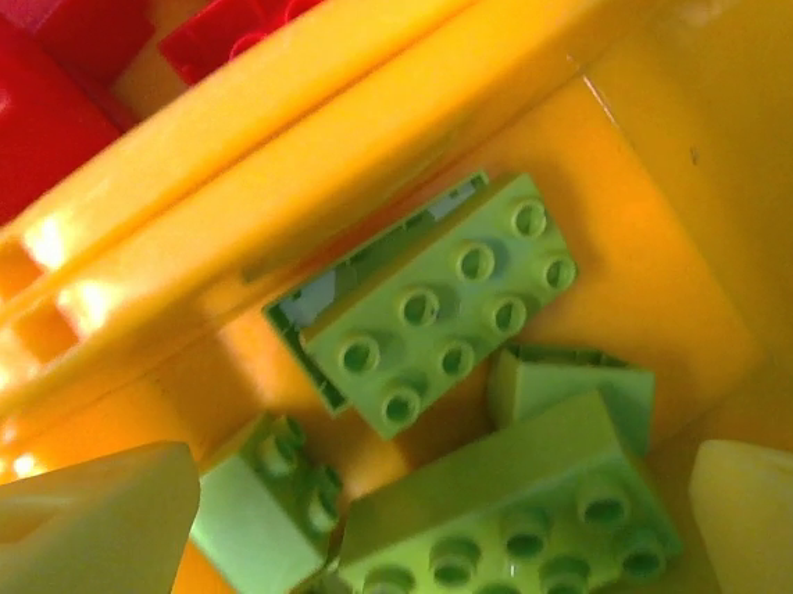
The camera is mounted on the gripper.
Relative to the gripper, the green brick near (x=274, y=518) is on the left.
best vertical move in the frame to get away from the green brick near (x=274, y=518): up
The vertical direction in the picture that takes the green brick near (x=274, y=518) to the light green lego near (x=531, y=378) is up.
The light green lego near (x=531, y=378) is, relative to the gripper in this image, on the right.
